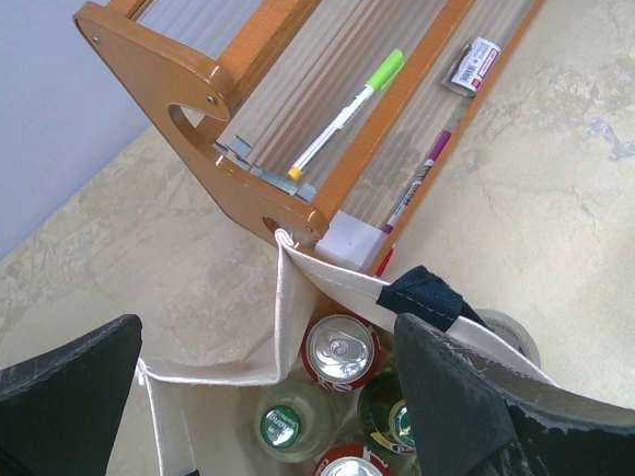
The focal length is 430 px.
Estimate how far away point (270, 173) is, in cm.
34.1
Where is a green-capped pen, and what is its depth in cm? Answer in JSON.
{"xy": [392, 62], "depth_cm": 35.1}
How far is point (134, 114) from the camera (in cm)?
55.2
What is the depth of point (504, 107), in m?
0.50
